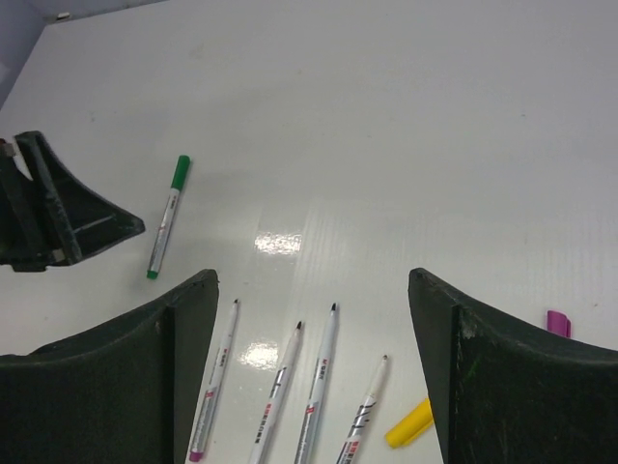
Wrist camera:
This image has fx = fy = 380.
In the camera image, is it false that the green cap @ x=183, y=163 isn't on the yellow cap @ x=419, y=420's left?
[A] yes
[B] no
A
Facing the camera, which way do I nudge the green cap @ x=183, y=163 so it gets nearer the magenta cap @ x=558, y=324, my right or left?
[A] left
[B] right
A
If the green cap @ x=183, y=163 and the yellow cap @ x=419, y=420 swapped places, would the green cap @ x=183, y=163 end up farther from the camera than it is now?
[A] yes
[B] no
B
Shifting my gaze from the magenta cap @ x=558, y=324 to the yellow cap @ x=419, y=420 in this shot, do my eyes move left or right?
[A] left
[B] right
A
